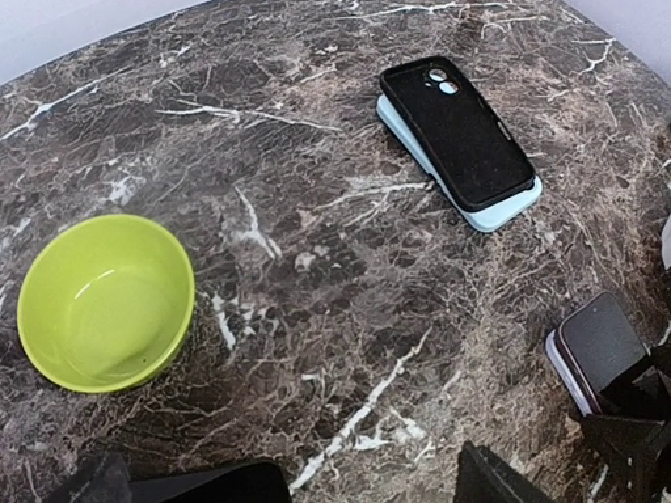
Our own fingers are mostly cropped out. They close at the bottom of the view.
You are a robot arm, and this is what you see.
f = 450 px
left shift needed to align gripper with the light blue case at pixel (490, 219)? no
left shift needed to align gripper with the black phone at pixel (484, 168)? no
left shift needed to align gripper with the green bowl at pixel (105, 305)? yes
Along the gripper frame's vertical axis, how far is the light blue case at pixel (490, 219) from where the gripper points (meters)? 0.025 m down
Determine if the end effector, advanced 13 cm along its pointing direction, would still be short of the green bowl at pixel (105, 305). yes
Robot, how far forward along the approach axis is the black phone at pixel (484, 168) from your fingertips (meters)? 0.259 m
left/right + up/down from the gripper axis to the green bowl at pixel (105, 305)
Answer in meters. 0.121 m left, 0.066 m down
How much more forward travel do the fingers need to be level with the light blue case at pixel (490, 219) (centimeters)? 23.3 cm
